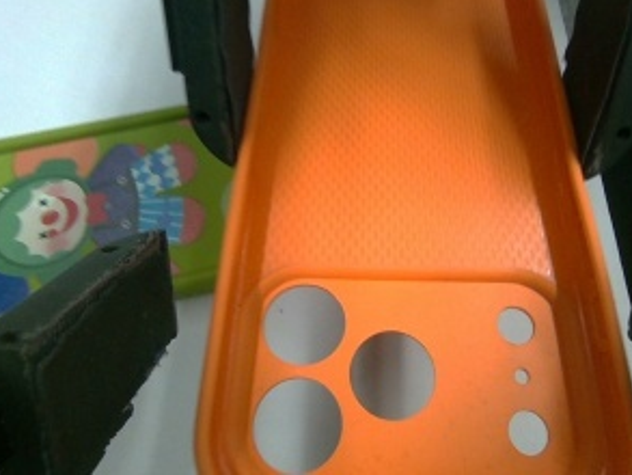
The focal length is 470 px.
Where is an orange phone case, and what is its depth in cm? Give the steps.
Location: (400, 225)
Edges: (229, 215), (592, 215)
Span in pixels = 592 − 229 = 363 px
Real span ≈ 6.6 cm
Distance from the camera = focal length × real span ÷ span in pixels = 470 × 6.6 ÷ 363 = 8.5 cm
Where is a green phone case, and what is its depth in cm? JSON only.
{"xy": [55, 216], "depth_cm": 16.5}
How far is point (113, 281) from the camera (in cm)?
7.5
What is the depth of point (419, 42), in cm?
11.7
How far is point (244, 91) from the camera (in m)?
0.09
